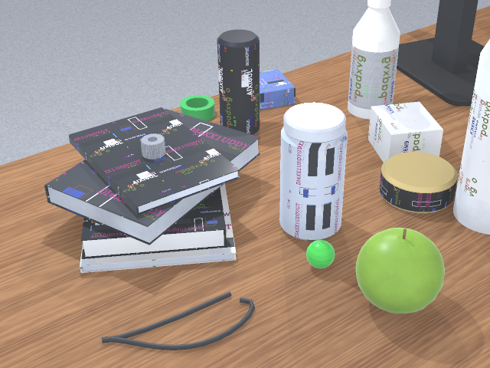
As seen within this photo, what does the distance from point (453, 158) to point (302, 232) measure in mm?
264

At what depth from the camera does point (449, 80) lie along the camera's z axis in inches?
42.00

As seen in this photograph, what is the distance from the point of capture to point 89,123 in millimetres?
2409

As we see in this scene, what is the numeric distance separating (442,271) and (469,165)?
15.4 cm

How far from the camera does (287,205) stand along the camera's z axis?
743 millimetres

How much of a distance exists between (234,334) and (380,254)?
14.9 centimetres

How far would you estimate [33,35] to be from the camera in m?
3.09

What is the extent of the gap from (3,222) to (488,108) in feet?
1.74

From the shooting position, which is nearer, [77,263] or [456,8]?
[77,263]

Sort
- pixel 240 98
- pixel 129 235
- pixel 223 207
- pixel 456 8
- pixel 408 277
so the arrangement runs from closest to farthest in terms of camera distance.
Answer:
pixel 408 277 → pixel 129 235 → pixel 223 207 → pixel 240 98 → pixel 456 8

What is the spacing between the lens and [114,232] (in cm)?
72.2

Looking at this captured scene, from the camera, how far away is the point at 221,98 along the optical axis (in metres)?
0.93

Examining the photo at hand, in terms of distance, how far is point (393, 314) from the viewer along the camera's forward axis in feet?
2.18

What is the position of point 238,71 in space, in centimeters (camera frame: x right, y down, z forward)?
(-0.8, -14.0, 89.2)

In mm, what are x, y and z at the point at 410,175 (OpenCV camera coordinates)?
(186, -9, 799)

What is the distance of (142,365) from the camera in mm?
617

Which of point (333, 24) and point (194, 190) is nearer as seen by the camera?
point (194, 190)
